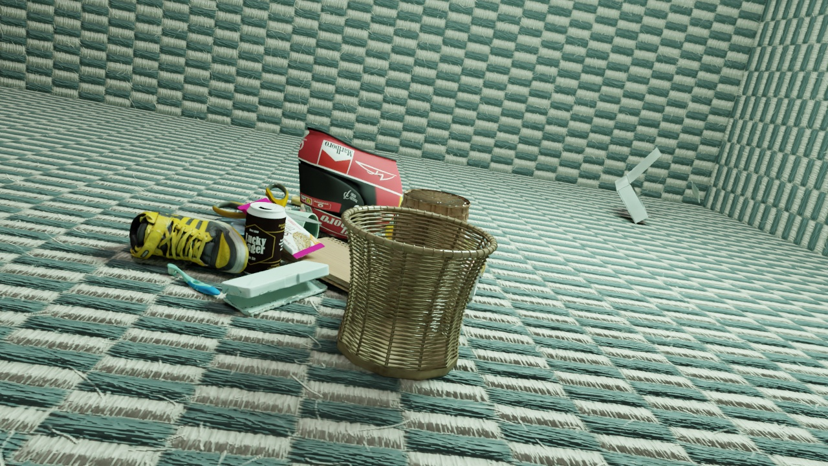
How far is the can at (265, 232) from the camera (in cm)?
109.1
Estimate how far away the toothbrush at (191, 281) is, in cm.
99.7
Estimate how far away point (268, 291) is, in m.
0.975
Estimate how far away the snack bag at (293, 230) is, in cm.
116.6
